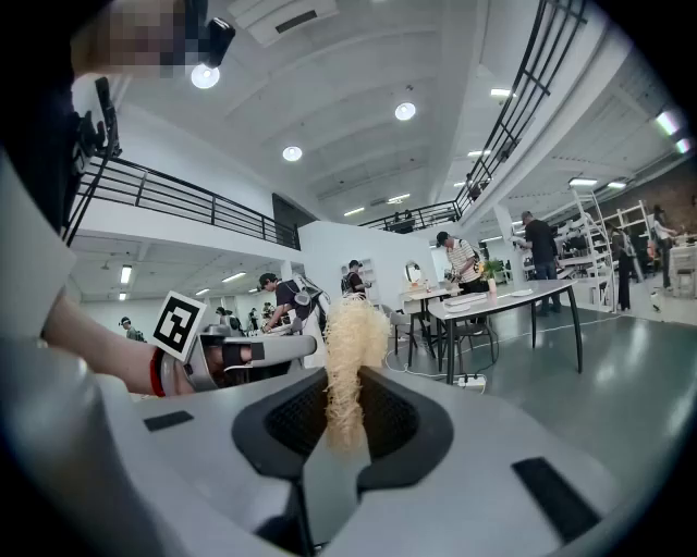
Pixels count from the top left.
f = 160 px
So how far away from us is point (x=350, y=393) in this picture? Measure in meters.
0.09
Please report the distance between the lens and point (x=234, y=181). Measure in meters.
3.43
Is point (x=212, y=166) more remote from the camera than point (x=233, y=356)? Reply YES or NO.
YES
What's the depth of point (x=271, y=148) in this frame? Measure in meters.
3.48
Tell me the distance from the camera to point (x=400, y=409). Measure in meters.
0.06
Report the depth value at point (x=417, y=272). Measure in meters.
4.23
